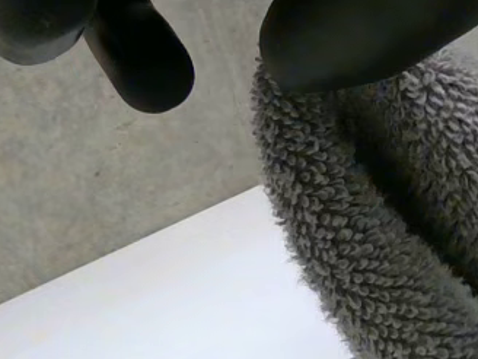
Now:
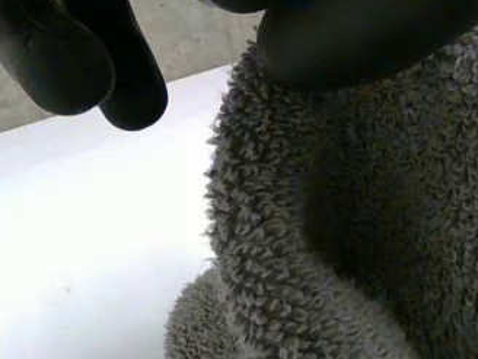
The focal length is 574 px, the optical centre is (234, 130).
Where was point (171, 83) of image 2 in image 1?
[211, 209]
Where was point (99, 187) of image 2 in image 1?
[162, 327]
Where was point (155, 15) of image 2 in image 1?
[190, 151]
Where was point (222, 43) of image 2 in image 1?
[252, 165]
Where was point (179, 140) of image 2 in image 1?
[225, 273]
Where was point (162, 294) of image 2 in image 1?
out of view
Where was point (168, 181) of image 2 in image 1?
[220, 318]
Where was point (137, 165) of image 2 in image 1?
[192, 302]
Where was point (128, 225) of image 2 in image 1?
out of view
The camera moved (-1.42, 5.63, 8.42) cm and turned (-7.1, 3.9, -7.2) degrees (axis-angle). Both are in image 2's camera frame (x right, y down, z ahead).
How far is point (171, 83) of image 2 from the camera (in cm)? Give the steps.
Match in image 1: (211, 209)
Lens distortion: small
Corrected for the turn = (211, 209) rotated by (7.1, -3.9, 7.2) degrees = (167, 132)
Shift in y = 132 - 83 = 49 px
Pixels from centre = 132 - 130 = 2 px
Depth = (focal length * move down - pixels from centre * move ahead) / shift = (574 * 5.63 - 2 * 8.42) / 49 = (3231.62 - 16.84) / 49 = 3214.78 / 49 = 65.6 cm
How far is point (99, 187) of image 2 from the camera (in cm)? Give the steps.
Match in image 1: (162, 327)
Lens distortion: small
Corrected for the turn = (162, 327) rotated by (7.1, -3.9, 7.2) degrees = (106, 240)
Shift in y = 240 - 187 = 53 px
Pixels from centre = 240 - 130 = 110 px
Depth = (focal length * move down - pixels from centre * move ahead) / shift = (574 * 5.63 - 110 * 8.42) / 53 = (3231.62 - 926.2) / 53 = 2305.42 / 53 = 43.5 cm
